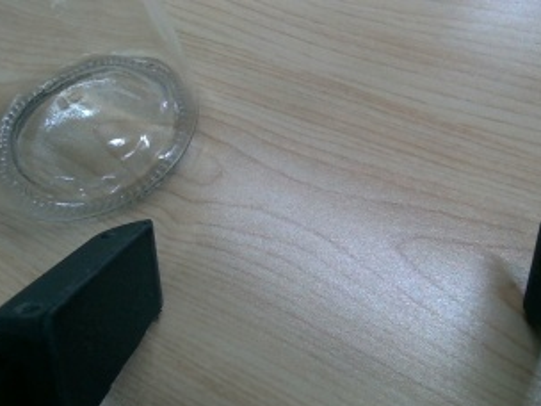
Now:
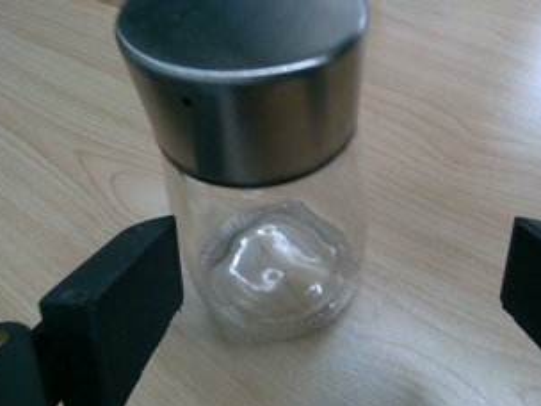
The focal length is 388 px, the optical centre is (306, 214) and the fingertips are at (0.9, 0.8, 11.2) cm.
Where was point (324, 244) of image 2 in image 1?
[151, 92]
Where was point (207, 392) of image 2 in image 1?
out of view
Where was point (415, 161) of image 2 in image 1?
out of view
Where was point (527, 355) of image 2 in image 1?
[412, 200]
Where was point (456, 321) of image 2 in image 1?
[325, 169]
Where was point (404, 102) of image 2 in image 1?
out of view
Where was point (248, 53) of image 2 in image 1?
out of view
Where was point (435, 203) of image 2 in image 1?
[308, 31]
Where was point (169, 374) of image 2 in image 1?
out of view
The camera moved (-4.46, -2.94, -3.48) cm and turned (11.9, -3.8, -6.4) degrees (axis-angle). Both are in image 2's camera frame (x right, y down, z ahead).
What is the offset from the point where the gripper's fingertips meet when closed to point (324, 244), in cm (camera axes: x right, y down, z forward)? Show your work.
Same point in image 1: (151, 92)
Lens distortion: small
Corrected for the turn = (151, 92) rotated by (-11.9, 3.8, 6.4) degrees = (195, 164)
Shift in x = 195 − 324 = -129 px
Pixels from centre = 195 − 306 = -111 px
Depth = (focal length × move right − pixels from centre × move ahead) / shift = (388 × (-4.46) − (-111) × (-3.48)) / (-129) = (-1730.48 − 386.28) / (-129) = -2116.76 / (-129) = 16.4 cm
Right of the camera = (x − centre x) × depth / focal length = (324 − 306) × 16.4 / 388 = 0.8 cm
Down from the camera = (y − centre y) × depth / focal length = (244 − 214) × 16.4 / 388 = 1.3 cm
From the fingertips = (right, down, depth) − fingertips = (0.8, 1.3, 16.4) − (0.9, 0.8, 11.2) = (-0.1, 0.5, 5.2) cm
Would the fingertips close on that exact spot? no
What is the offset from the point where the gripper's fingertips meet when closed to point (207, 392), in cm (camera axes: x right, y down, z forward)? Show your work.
Same point in image 1: out of view, so can't triangulate
Estimated depth ≈ 13.3 cm
Right of the camera = (x − centre x) × depth / focal length = (207 − 306) × 13.3 / 388 = -3.4 cm
Down from the camera = (y − centre y) × depth / focal length = (392 − 214) × 13.3 / 388 = 6.1 cm
From the fingertips = (right, down, depth) − fingertips = (-3.4, 6.1, 13.3) − (0.9, 0.8, 11.2) = (-4.3, 5.3, 2.1) cm
Would the fingertips close on that exact spot? no
